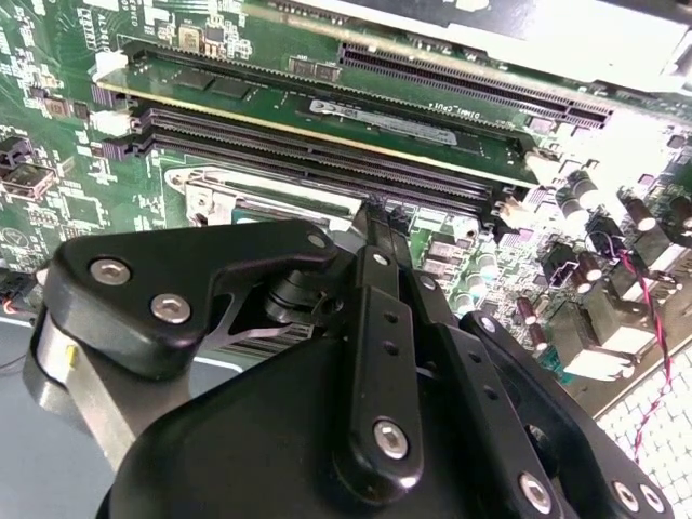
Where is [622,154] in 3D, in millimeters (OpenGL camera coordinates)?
(100, 37, -153)

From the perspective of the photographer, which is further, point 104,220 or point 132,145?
point 104,220

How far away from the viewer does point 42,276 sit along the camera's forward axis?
8.66 inches

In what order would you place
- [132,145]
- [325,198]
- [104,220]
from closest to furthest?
1. [132,145]
2. [325,198]
3. [104,220]

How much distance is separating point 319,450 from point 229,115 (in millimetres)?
95

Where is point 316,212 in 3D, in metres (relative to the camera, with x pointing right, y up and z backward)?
(-0.012, 0.019, -0.178)

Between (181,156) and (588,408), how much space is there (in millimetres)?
220

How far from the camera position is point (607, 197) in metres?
0.165

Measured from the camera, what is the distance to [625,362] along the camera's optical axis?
184 mm

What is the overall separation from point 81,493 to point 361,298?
0.612ft

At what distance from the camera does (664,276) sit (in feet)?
0.565

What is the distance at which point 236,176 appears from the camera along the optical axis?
173 millimetres

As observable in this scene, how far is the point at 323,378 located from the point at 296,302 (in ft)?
0.110

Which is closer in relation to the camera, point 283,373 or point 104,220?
point 283,373

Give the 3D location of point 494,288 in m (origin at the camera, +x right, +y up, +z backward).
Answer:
(0.071, -0.015, -0.202)

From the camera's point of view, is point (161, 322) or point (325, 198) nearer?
point (161, 322)

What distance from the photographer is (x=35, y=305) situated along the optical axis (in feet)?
0.807

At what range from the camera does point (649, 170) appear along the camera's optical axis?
156 mm

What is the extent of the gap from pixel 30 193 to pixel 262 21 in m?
0.121

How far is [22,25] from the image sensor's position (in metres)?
0.143

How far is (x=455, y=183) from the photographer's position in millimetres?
162

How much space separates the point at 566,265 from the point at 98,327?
17.0cm

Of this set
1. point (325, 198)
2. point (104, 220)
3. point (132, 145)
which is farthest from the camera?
point (104, 220)
